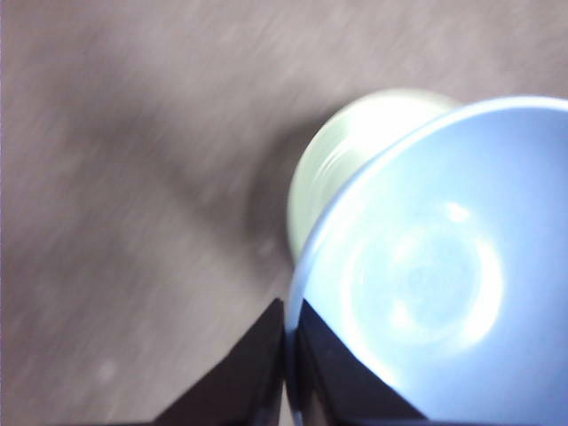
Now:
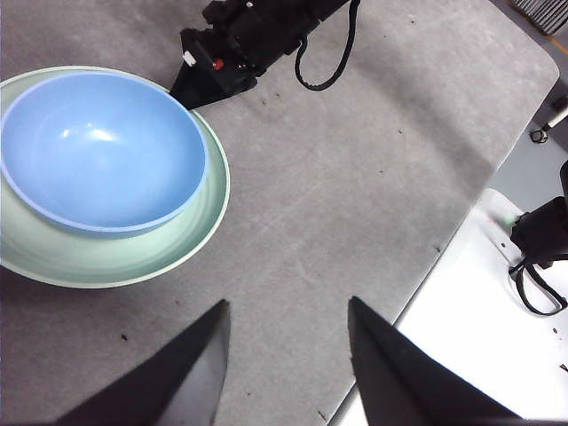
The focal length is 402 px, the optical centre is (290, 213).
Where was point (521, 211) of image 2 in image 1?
out of view
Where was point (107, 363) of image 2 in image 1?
out of view
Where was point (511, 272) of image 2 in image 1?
out of view
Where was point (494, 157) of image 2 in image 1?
out of view
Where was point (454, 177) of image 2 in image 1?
out of view
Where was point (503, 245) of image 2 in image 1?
out of view
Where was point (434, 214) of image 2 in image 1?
out of view
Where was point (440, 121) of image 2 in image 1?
out of view
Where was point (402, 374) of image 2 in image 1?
on the gripper
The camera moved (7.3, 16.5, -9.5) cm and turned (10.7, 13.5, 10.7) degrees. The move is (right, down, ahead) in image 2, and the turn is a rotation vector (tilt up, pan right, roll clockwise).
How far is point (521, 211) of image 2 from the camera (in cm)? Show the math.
Same point in image 1: out of view, so can't triangulate
Estimated depth ≈ 52.3 cm
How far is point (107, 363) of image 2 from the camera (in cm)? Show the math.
Same point in image 1: out of view, so can't triangulate
Estimated depth ≈ 27.5 cm
